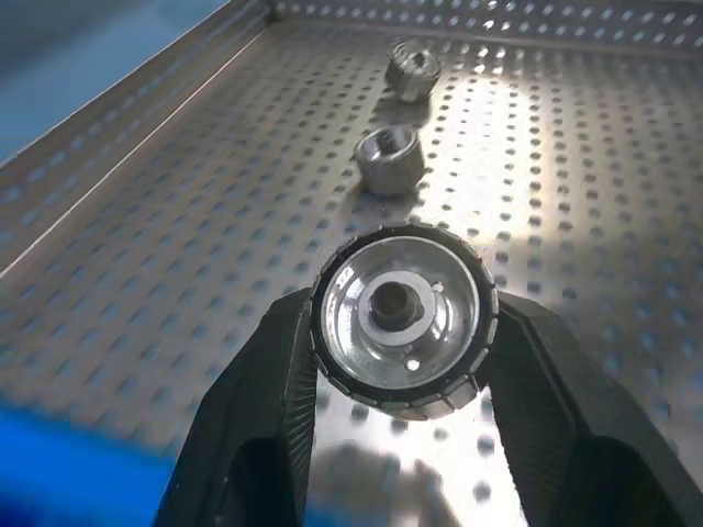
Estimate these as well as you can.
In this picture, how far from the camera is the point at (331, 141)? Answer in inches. It's about 11.1 inches away.
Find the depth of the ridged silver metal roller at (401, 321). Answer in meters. About 0.087 meters.
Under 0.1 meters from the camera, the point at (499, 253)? No.
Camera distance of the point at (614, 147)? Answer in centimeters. Roughly 26.5 centimeters from the viewpoint.
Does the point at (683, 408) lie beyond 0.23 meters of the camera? No.
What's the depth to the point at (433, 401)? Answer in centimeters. Its depth is about 8.2 centimeters.
